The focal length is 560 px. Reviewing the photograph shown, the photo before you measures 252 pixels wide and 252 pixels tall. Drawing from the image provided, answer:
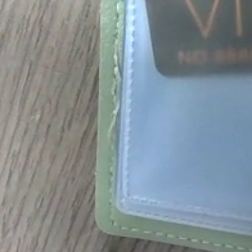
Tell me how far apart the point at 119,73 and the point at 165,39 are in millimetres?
13

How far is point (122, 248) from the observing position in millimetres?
145

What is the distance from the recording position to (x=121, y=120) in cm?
12.3

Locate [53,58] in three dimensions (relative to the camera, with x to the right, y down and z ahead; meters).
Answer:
(-0.014, -0.014, 0.124)

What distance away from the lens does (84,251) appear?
0.486 ft

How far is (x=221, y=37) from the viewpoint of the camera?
10.7 centimetres

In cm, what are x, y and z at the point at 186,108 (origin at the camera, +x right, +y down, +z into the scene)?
(1.3, -0.4, 11.7)

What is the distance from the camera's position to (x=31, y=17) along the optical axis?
0.120 metres

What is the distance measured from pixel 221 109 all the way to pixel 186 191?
0.86 inches

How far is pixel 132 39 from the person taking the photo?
0.373 feet

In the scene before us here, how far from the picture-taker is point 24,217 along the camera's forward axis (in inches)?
5.74

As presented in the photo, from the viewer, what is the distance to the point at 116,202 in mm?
133

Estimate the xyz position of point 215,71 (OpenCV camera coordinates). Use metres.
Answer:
(0.018, -0.011, 0.111)

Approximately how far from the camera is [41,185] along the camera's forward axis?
140mm
